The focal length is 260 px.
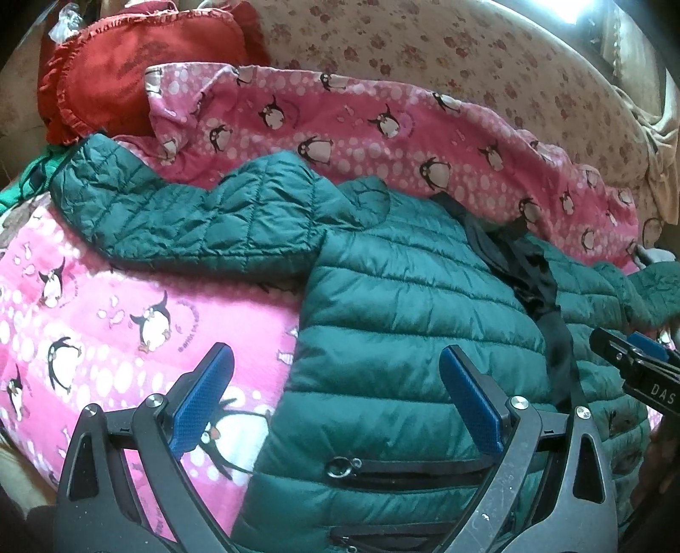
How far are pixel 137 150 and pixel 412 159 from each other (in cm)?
42.0

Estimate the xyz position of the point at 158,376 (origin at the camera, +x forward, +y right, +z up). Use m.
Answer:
(0.144, -0.126, -0.069)

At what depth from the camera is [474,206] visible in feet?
1.238

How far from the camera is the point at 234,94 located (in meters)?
0.334

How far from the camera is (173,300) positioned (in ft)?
0.639

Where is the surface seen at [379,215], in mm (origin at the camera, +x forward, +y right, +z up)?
(280, 47, 70)

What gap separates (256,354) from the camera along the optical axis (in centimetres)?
17.0

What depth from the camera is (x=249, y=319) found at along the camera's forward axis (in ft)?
0.618

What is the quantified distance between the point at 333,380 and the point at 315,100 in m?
0.389

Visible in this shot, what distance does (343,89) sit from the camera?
333 mm

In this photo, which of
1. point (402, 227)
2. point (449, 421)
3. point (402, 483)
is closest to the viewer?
point (402, 483)

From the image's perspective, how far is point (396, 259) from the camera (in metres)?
0.215

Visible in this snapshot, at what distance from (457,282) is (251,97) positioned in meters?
0.409

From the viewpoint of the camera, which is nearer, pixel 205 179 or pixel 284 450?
pixel 284 450

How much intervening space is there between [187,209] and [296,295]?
0.167 metres

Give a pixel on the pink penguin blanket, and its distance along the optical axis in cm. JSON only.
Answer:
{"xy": [127, 306], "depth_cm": 18.1}

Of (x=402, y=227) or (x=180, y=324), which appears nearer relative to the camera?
(x=180, y=324)

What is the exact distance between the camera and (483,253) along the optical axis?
268mm
